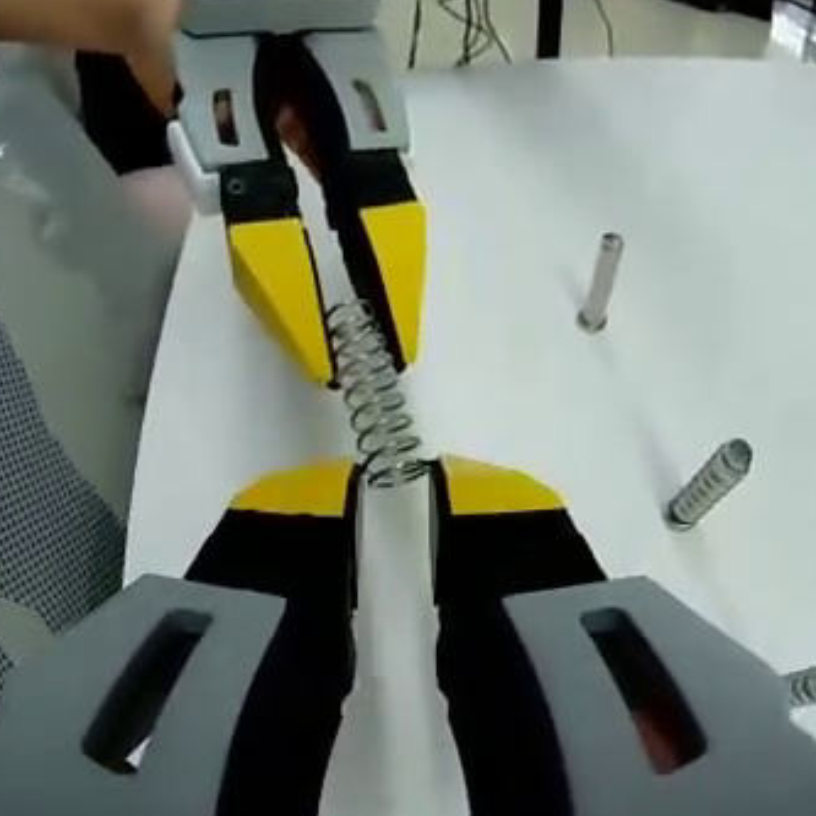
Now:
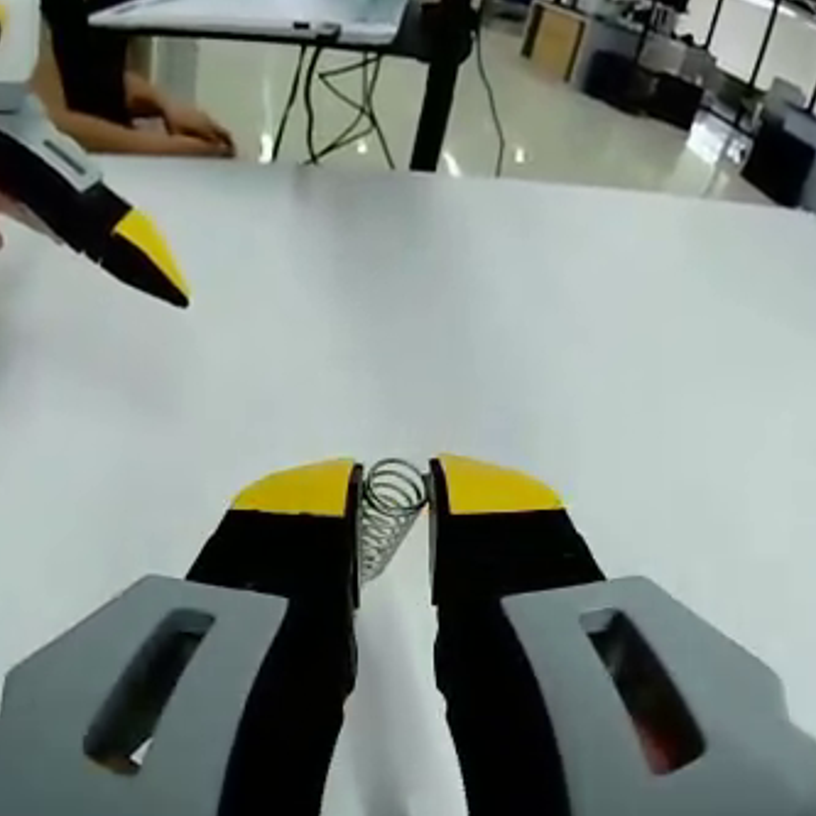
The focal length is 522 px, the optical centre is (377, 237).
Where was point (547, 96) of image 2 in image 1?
[630, 1]
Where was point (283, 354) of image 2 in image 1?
[498, 181]
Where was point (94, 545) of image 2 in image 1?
hidden
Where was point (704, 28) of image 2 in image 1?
out of view
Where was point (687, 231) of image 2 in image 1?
[775, 86]
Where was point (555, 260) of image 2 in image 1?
[674, 110]
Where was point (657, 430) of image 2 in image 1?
[776, 213]
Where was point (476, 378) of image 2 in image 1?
[639, 183]
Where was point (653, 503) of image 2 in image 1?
[784, 257]
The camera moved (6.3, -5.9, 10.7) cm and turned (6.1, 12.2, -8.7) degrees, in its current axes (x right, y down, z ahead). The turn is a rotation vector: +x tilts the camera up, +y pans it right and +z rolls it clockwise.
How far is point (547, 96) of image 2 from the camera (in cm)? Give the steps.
In image 1: (630, 1)
Lens distortion: too large to triangulate
Estimated depth ≈ 420.0 cm
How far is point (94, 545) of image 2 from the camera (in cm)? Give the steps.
In image 1: hidden, so can't triangulate
Estimated depth ≈ 16.6 cm
